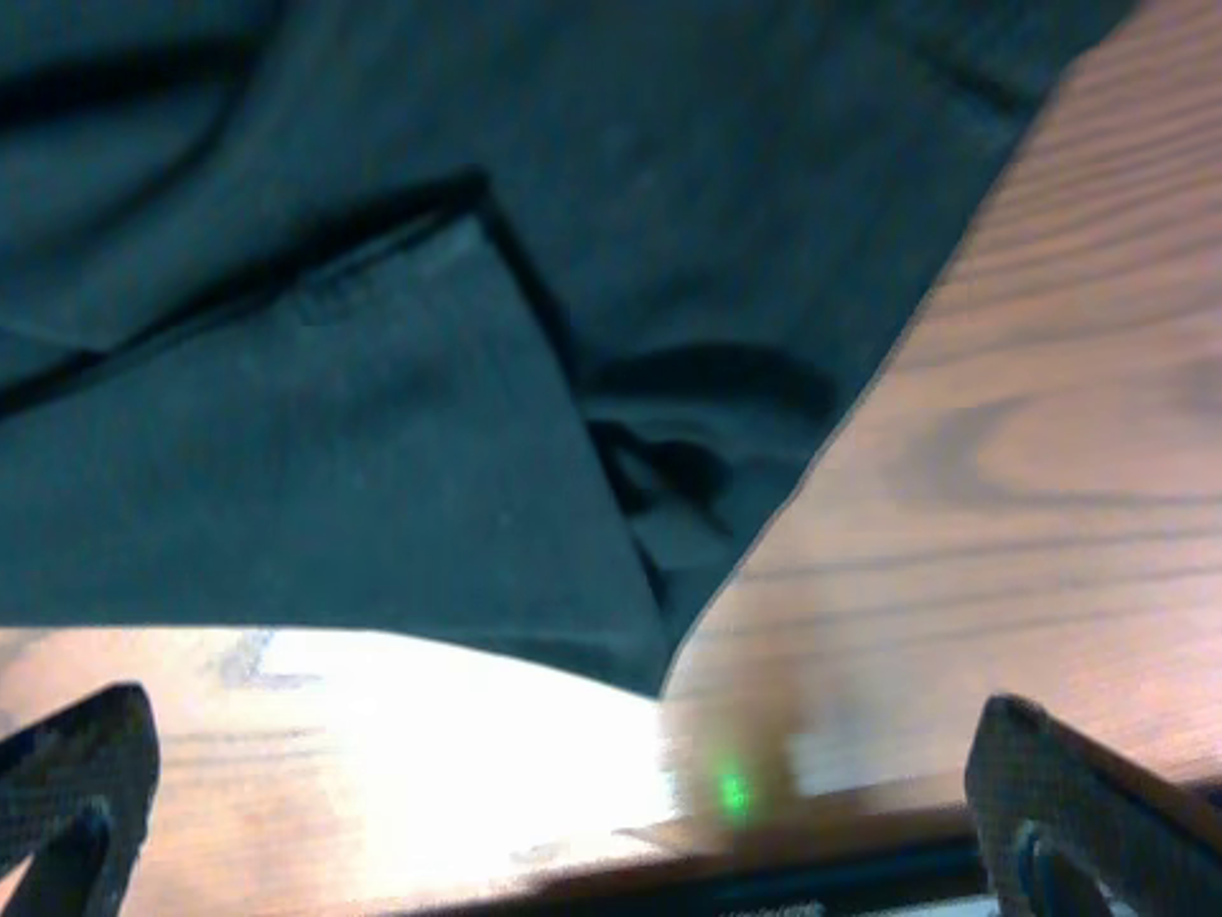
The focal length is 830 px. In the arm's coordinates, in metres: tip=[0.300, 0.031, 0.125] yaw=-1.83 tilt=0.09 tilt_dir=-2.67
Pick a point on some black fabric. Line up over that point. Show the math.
Black fabric: pixel (352, 314)
Where the gripper would land: (534, 350)
Error right in the picture ≈ -0.044 m
Error up in the picture ≈ 0.010 m
Picture right, in the arm's axes = (cos(yaw), sin(yaw)) = (cos(-1.83), sin(-1.83)) = (-0.256, -0.967)
Picture up, in the arm's axes = (-sin(yaw), cos(yaw)) = (0.967, -0.256)
Move = error right × picture right + error up × picture up = -0.044 × (-0.256, -0.967) + 0.010 × (0.967, -0.256) = (0.021, 0.040) m
New position = tip + move = (0.300, 0.031) + (0.021, 0.040) = (0.321, 0.071) m
Length of the move = √(0.021² + 0.040²) = 0.045 m
Lined up before the move (within 0.02 m)? 0.045 ≥ 0.02, so no
